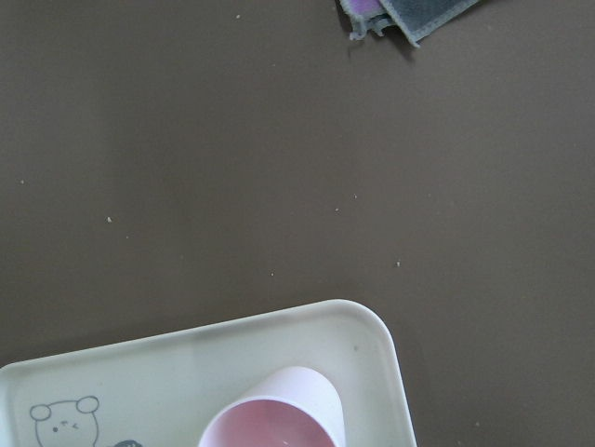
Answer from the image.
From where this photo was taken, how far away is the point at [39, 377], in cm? Around 32.4 centimeters.
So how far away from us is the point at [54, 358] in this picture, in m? Depth: 0.317 meters.
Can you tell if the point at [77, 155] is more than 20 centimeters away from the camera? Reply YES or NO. YES
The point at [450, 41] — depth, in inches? It's 10.9 inches away.
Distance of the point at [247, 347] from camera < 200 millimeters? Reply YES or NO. NO
